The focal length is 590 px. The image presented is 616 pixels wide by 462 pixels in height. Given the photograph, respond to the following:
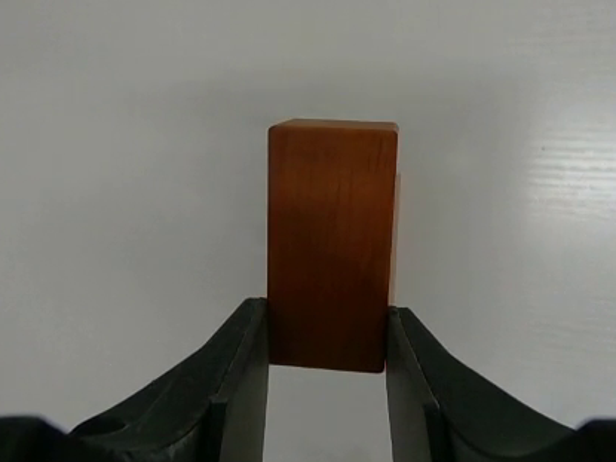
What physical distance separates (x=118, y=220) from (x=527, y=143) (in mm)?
249

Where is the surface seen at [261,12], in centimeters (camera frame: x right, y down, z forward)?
(-2.6, -12.2, 32.7)

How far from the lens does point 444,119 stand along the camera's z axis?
0.305m

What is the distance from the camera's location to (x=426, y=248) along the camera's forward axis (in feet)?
1.039

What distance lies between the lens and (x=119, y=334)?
38.6 cm

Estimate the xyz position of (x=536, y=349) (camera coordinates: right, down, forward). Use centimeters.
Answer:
(12.2, 6.3, 30.6)

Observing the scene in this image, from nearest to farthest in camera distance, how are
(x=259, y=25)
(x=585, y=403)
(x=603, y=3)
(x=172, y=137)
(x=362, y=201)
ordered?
1. (x=362, y=201)
2. (x=603, y=3)
3. (x=585, y=403)
4. (x=259, y=25)
5. (x=172, y=137)

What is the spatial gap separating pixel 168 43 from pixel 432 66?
0.511 feet

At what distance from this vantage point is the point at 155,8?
34.7 centimetres

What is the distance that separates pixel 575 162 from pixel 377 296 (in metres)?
0.195

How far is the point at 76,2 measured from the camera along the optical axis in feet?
1.189

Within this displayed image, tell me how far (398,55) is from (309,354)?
209mm

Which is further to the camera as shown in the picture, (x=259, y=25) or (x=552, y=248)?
(x=259, y=25)

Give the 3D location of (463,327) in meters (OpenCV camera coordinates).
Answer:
(0.086, 0.053, 0.316)

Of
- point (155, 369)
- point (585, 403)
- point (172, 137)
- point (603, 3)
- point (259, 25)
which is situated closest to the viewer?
point (603, 3)

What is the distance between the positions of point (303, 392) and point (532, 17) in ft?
0.797

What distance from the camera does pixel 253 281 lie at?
1.153 ft

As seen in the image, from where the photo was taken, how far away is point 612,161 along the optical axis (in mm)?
282

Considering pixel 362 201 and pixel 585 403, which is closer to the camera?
pixel 362 201

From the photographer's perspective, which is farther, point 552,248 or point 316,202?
point 552,248

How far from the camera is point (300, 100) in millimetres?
327

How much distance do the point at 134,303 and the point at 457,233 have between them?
20.8cm

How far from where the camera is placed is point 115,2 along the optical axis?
354 millimetres
